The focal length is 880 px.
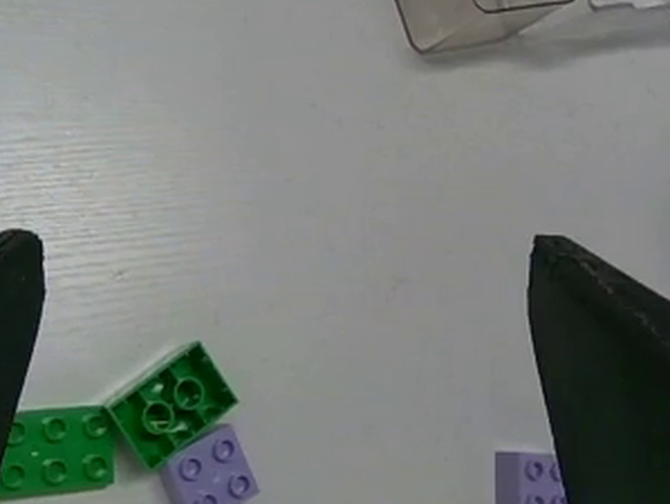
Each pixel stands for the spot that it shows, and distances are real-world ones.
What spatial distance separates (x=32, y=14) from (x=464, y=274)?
0.26 metres

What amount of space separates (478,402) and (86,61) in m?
0.26

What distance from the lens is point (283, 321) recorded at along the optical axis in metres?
0.42

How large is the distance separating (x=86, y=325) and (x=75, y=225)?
0.144 feet

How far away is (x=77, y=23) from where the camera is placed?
398 millimetres

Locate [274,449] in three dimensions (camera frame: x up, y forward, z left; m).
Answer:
(-0.088, 0.409, 0.027)

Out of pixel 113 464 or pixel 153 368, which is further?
pixel 153 368

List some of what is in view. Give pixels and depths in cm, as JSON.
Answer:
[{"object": "lilac brick", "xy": [211, 473], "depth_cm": 37.3}]

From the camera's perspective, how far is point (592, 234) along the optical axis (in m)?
0.53

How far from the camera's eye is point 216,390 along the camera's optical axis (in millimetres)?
383

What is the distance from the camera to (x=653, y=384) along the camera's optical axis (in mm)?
96

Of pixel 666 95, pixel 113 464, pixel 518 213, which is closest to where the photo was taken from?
pixel 113 464

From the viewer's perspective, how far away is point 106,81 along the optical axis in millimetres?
400

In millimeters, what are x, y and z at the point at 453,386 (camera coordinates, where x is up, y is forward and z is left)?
(-68, 463, -61)

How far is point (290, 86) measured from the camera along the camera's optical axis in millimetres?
448

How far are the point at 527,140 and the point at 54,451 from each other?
31.5cm

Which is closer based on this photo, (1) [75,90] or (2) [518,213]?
(1) [75,90]

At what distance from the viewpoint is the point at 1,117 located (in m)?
0.37
